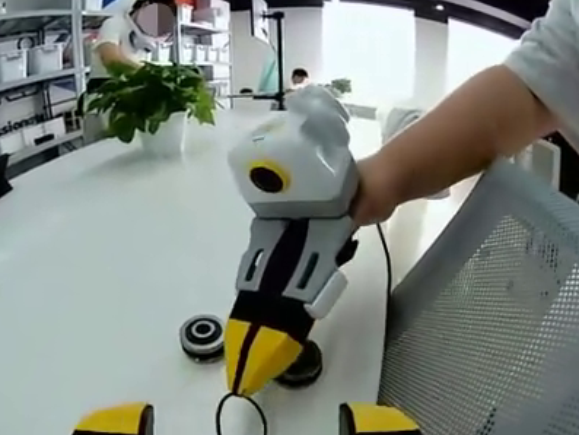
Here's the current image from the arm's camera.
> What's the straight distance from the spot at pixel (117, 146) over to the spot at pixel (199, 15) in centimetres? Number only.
373.9
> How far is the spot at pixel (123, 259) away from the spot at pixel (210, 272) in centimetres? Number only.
12.7
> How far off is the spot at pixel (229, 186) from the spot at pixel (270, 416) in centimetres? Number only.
47.5
